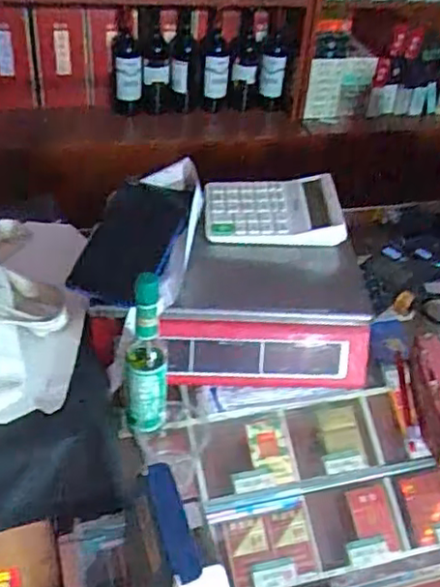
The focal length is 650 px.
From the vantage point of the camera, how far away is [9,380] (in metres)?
0.597

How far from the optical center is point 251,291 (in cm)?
81.8

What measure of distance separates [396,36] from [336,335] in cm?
141.4

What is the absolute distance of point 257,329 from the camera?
0.674m

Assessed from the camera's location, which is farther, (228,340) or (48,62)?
(48,62)

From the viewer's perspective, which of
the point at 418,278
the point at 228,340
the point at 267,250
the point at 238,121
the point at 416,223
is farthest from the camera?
the point at 238,121

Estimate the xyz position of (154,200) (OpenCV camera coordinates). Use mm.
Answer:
(-74, -104, 728)

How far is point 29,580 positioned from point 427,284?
2.017 ft

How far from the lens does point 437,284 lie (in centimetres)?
89.0

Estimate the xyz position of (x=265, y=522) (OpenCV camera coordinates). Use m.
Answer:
(0.057, 0.289, 0.815)

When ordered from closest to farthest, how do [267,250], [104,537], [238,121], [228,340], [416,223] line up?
[104,537], [228,340], [267,250], [416,223], [238,121]

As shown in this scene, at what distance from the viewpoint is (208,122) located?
185.4cm

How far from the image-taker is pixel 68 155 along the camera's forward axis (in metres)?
1.814

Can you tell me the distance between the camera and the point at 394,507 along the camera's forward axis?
84.9cm

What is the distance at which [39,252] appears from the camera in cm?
77.3

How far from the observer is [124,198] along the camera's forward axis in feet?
2.410

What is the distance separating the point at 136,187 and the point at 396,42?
4.564 ft

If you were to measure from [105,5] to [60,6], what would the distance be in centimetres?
11.6

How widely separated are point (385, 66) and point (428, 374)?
1.392m

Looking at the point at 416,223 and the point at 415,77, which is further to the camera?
the point at 415,77

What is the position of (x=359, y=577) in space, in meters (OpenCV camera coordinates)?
(0.180, 0.368, 0.831)

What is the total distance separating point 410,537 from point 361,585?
9.0cm
